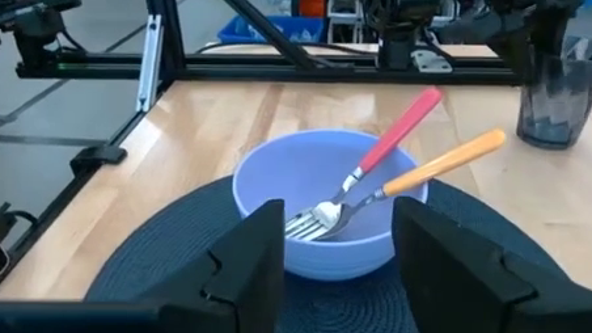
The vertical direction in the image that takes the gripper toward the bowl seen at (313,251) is down.
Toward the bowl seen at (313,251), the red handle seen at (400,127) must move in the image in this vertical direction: down.
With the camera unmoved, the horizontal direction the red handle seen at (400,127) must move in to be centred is left.
